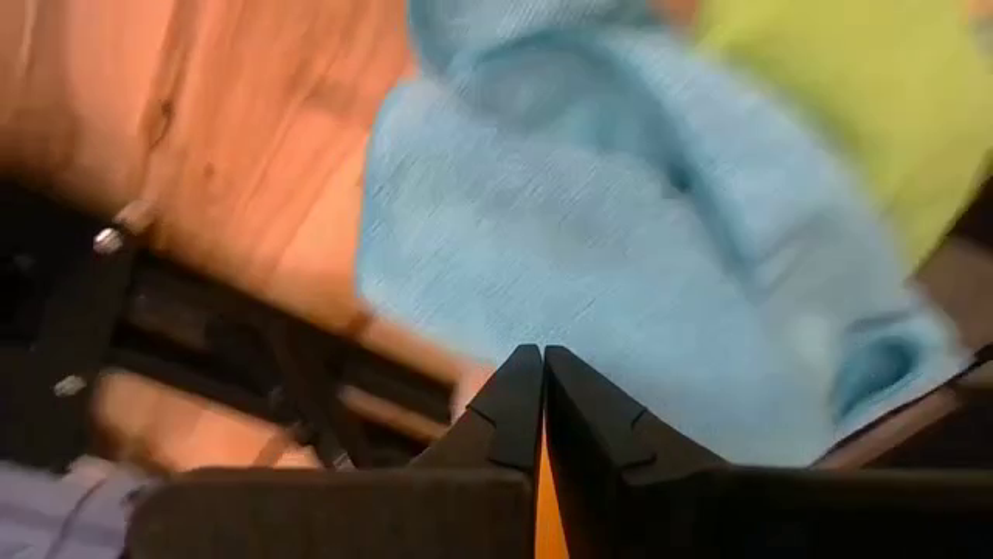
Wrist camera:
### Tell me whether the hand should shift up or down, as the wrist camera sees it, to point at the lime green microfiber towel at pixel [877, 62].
up

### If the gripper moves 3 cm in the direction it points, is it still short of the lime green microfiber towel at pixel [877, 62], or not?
yep

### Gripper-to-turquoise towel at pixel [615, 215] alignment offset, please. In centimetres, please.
2.4 right, 2.3 up

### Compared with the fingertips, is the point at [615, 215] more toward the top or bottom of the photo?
top

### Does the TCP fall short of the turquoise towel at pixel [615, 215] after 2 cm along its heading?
yep

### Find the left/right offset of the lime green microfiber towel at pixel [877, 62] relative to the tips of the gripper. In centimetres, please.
10.0 right

